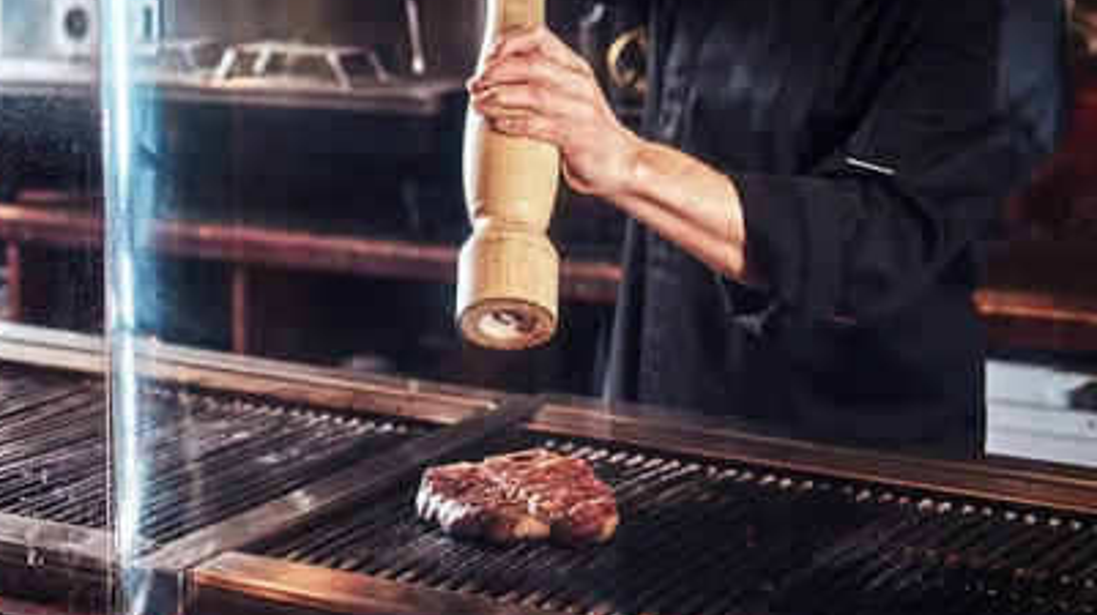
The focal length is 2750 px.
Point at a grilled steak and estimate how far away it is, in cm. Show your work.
Location: (521, 498)
Opposite edges: (419, 496), (616, 504)
Span in pixels = √((616 - 419)² + (504 - 496)²) = 197 px
Physical span ≈ 15.3 cm
Distance from the camera = focal length × physical span / span in pixels = 2750 × 15.3 / 197 = 213.6 cm
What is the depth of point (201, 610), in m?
1.996
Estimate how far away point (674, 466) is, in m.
2.348
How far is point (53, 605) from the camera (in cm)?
210.0
